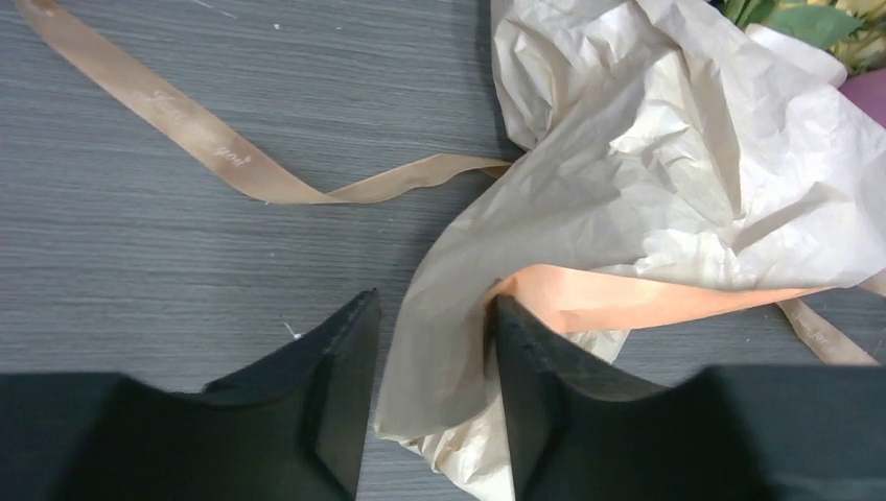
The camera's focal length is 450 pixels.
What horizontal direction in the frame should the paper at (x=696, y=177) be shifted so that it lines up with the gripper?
Left.
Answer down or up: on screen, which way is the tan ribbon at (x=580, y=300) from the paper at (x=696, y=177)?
Down.
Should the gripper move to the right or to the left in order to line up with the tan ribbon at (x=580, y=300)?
Right.
